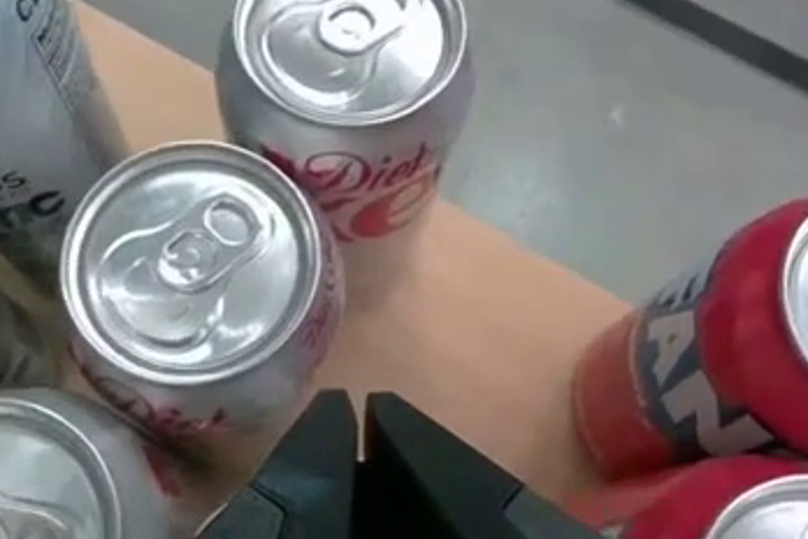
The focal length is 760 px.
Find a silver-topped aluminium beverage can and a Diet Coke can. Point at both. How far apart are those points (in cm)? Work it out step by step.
Silver-topped aluminium beverage can: pixel (200, 277), depth ≈ 15.6 cm
Diet Coke can: pixel (344, 63), depth ≈ 17.2 cm
Gap across the image ≈ 5.8 cm
Depth gap = 17.2 - 15.6 = 1.6 cm
Distance = √(gap across the image² + depth gap²) = √(5.8² + 1.6²) = 6.0 cm
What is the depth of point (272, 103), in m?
0.169
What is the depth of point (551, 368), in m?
0.272
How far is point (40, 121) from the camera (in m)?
0.174
